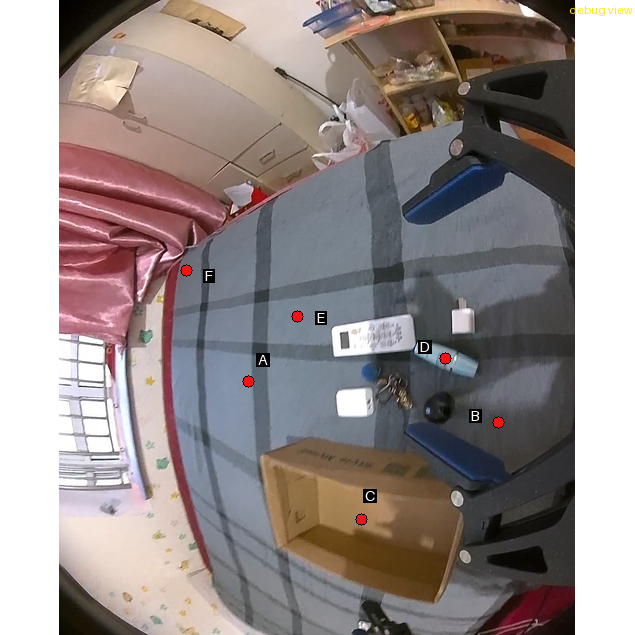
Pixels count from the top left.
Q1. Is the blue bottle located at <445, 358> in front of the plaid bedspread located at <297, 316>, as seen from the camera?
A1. yes

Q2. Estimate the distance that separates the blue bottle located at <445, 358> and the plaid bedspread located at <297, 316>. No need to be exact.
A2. around 28 cm

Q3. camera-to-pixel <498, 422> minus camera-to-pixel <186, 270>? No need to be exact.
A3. around -54 cm

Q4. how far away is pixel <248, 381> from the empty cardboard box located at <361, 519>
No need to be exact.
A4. around 38 cm

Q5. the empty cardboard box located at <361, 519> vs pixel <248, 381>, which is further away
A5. pixel <248, 381>

